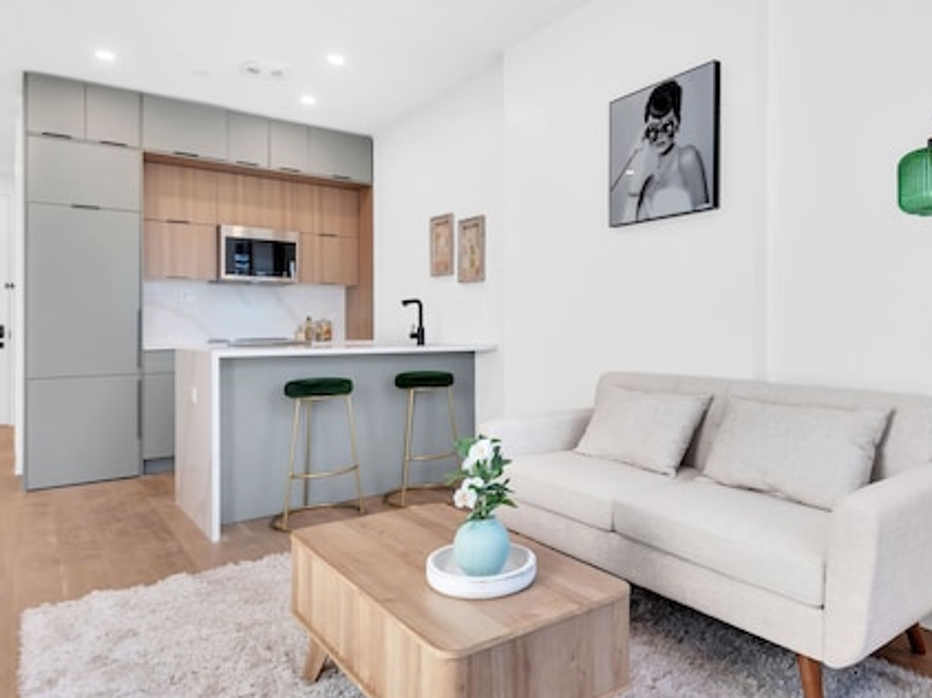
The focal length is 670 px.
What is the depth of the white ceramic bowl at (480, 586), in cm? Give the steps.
Edges: (425, 573), (537, 570)
Physical size ≈ 26.9 cm
Size in pixels = √((537 - 425)² + (573 - 570)²) = 112 px
Distance from the camera = focal length × physical size / size in pixels = 670 × 26.9 / 112 = 160.9 cm
